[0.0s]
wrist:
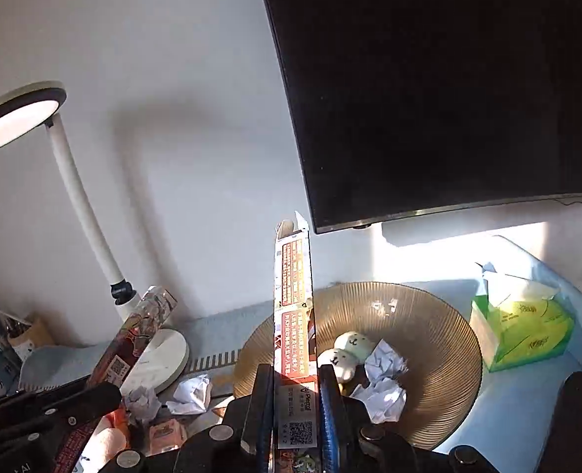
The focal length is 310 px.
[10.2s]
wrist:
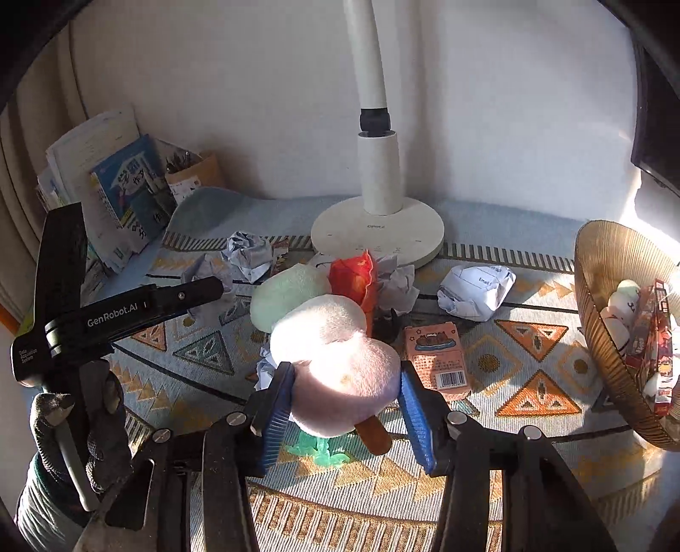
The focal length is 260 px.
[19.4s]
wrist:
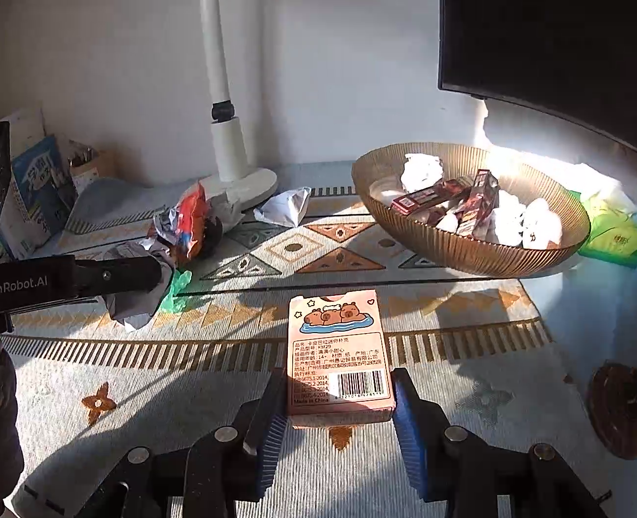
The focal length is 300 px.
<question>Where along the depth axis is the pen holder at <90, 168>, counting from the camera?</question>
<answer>42.3 centimeters</answer>
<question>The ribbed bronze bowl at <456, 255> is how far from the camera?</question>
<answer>21.0 centimeters</answer>
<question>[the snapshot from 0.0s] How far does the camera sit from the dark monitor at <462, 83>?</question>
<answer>31.5 centimeters</answer>
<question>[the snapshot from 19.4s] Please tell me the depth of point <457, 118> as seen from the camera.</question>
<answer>44.7 centimeters</answer>
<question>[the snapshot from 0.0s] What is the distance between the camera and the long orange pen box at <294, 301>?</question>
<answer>13.5 centimeters</answer>
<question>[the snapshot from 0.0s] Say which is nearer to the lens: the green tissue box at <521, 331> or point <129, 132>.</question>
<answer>the green tissue box at <521, 331></answer>
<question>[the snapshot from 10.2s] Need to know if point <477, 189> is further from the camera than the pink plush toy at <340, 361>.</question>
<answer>yes</answer>
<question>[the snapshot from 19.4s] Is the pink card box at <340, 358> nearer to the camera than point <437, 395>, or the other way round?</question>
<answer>the pink card box at <340, 358></answer>
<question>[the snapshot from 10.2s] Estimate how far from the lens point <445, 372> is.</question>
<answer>16.2 centimeters</answer>
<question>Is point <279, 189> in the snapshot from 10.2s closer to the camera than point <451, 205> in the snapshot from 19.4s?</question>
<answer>no</answer>
